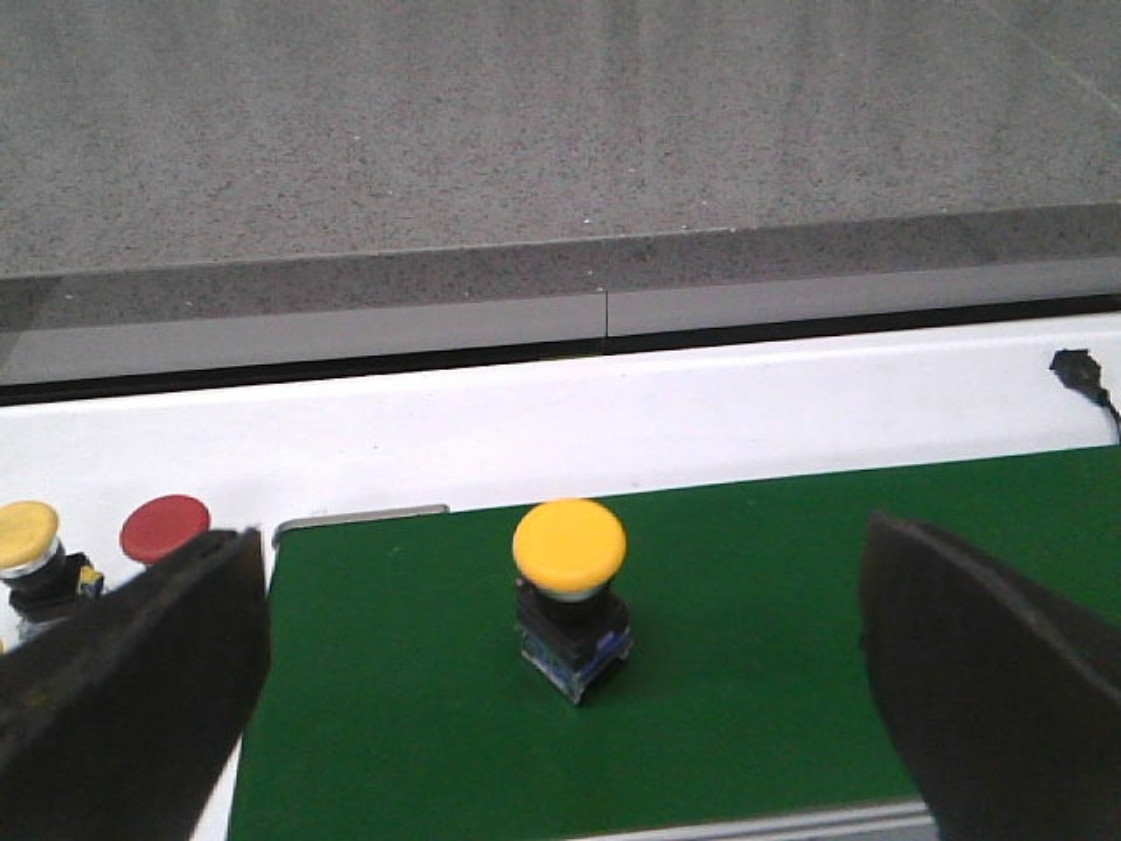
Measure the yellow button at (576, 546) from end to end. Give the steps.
Physical size: about 3.7 cm
Opposite edges: (514, 546), (626, 546)
Apparent size = 626 - 514 = 112 px
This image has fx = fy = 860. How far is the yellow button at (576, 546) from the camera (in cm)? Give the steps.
Distance = focal length * physical size / apparent size = 860 * 3.7 / 112 = 28.4 cm
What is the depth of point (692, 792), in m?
0.299
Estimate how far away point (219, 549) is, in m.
0.091
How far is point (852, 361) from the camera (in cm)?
56.8
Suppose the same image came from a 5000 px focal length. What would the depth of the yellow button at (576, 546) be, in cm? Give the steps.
Distance = focal length * physical size / apparent size = 5000 * 3.7 / 112 = 165.2 cm
